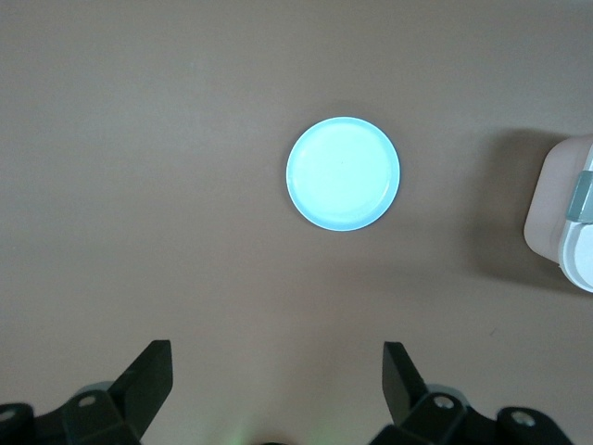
### How far does the camera sit from the table near (278,386) (cm)? Format: JSON
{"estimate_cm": 67.7}

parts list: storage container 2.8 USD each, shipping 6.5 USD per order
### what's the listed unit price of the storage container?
2.8 USD each

### Can you tell how far the surface at (111,146) is from the camera (cm)? Format: JSON
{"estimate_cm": 61.3}

### Need depth of the surface at (155,61) from the camera. Report lengths in cm. Format: JSON
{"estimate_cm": 58.8}

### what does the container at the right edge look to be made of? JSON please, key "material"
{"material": "plastic"}

### Looking at this photo, what's the depth of the surface at (317,412) (cm)? Format: JSON
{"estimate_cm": 68.3}

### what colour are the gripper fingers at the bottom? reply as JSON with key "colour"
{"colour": "black"}

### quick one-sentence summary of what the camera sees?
Two gripper fingers reach in from the bottom over a plain beige-grey surface with a pale blue round object near the middle and part of a clip-lidded container at the right edge.

